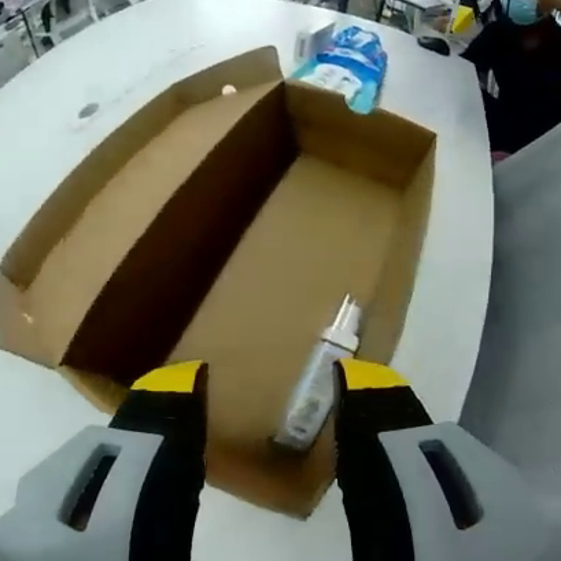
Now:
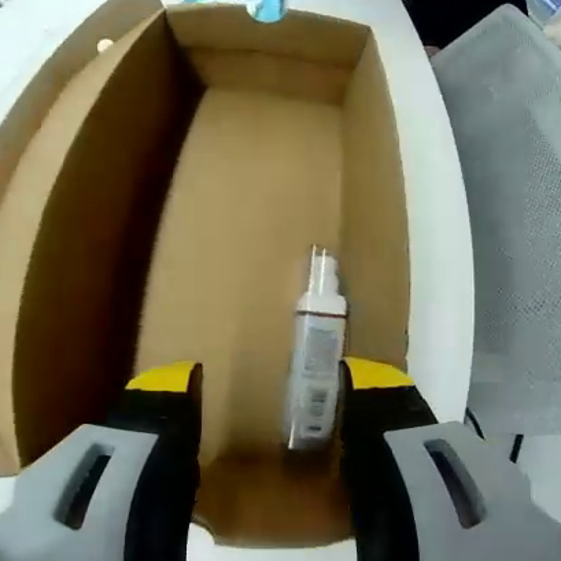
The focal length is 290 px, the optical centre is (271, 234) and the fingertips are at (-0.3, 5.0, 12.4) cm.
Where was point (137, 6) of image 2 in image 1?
[261, 69]
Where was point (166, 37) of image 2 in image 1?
[279, 104]
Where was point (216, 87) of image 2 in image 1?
[307, 152]
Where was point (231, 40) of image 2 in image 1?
[327, 120]
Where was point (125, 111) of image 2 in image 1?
[235, 154]
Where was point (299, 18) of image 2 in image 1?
[383, 116]
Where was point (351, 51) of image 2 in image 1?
[419, 150]
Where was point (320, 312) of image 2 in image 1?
[336, 343]
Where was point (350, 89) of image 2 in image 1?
[411, 181]
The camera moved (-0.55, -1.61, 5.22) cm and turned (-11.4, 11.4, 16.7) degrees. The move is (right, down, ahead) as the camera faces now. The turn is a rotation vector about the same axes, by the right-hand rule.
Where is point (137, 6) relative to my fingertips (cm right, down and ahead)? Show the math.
In image 1: (261, 69)
Lens distortion: too large to triangulate
Estimated depth: about 15.4 cm
Right of the camera: about -10.4 cm
Down from the camera: about -17.7 cm
From the fingertips = (right, down, depth) - fingertips = (-10.4, -17.7, 15.4) - (-0.3, 5.0, 12.4) = (-10.1, -22.7, 3.0) cm
Between the fingers? no
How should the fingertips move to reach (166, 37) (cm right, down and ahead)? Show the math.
In image 1: (279, 104)
Lens distortion: too large to triangulate
Estimated depth: about 16.7 cm
Right of the camera: about -7.7 cm
Down from the camera: about -14.5 cm
From the fingertips = (right, down, depth) - fingertips = (-7.7, -14.5, 16.7) - (-0.3, 5.0, 12.4) = (-7.4, -19.5, 4.3) cm
Between the fingers? no
